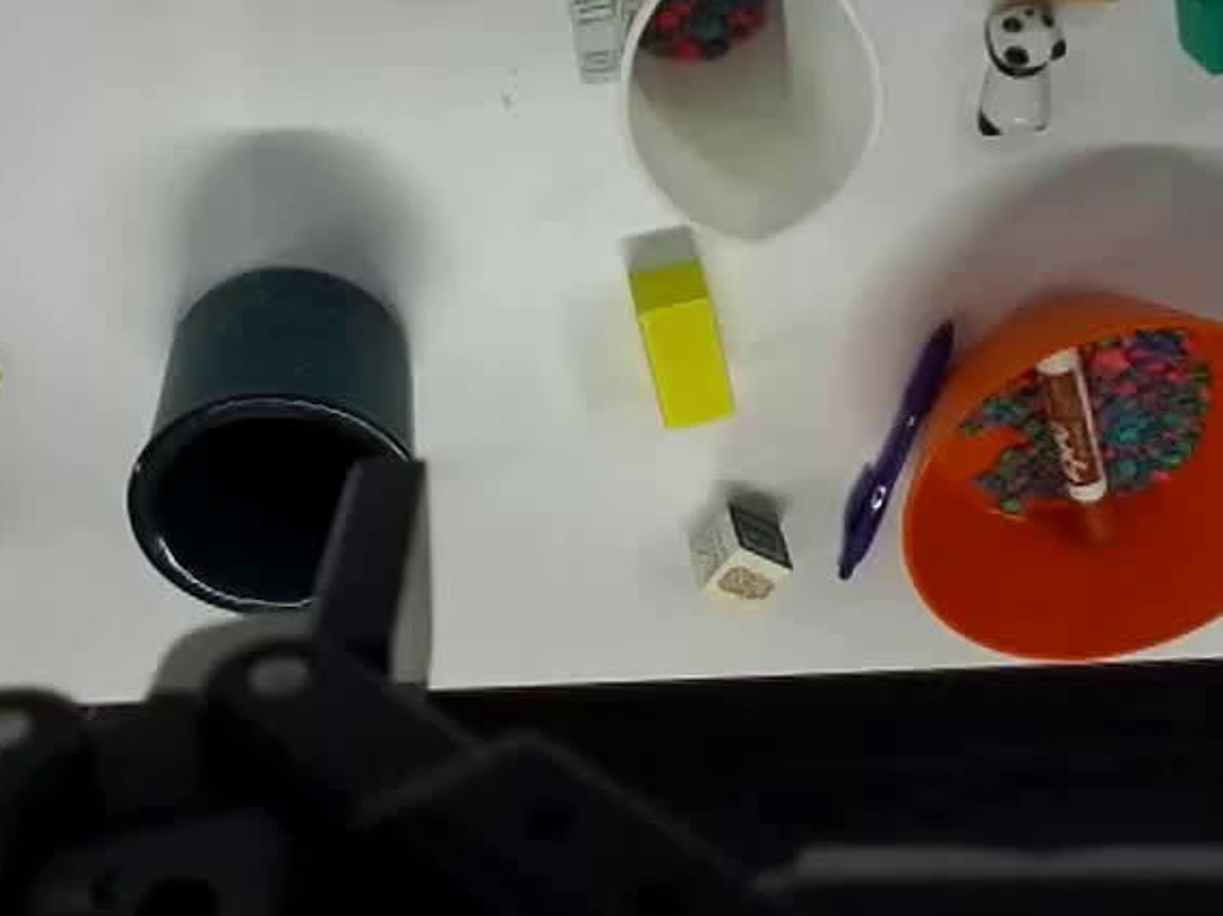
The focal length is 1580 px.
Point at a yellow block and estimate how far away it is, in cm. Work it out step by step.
Location: (671, 297)
Opposite edges: (664, 267), (701, 421)
Size in the image = √((701 - 664)² + (421 - 267)²) = 158 px
True size ≈ 6.6 cm
Depth = focal length × true size / size in the image = 1580 × 6.6 / 158 = 66.0 cm
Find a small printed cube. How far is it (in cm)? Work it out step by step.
Location: (738, 551)
Opposite edges: (740, 491), (740, 603)
Size in the image = 603 - 491 = 112 px
True size ≈ 4.8 cm
Depth = focal length × true size / size in the image = 1580 × 4.8 / 112 = 67.7 cm
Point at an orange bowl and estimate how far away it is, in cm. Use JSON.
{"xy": [1043, 594], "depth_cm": 68.3}
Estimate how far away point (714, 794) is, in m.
1.868
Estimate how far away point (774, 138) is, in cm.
52.8
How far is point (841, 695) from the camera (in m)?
1.797
